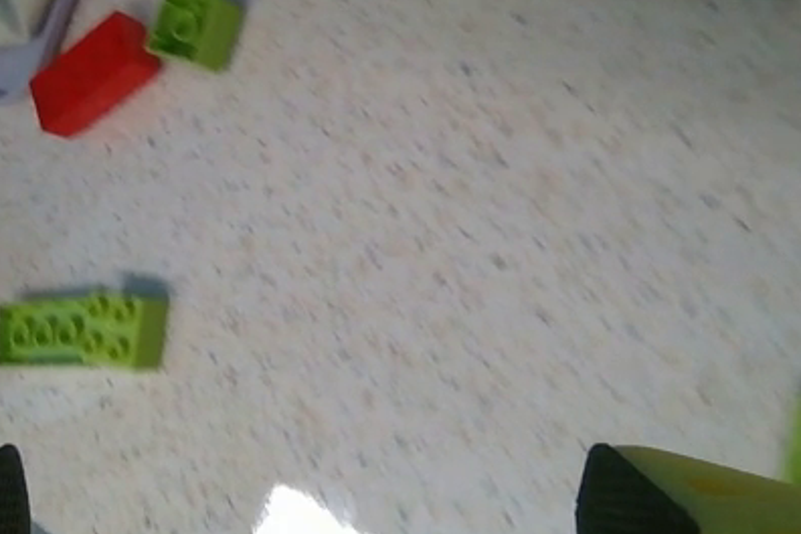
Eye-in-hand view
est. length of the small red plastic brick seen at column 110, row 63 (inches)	2.6
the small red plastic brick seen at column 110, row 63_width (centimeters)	3.5
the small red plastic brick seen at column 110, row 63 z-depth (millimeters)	368
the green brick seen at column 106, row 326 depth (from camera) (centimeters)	35.0
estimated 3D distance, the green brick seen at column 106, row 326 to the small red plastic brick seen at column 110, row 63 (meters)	0.121
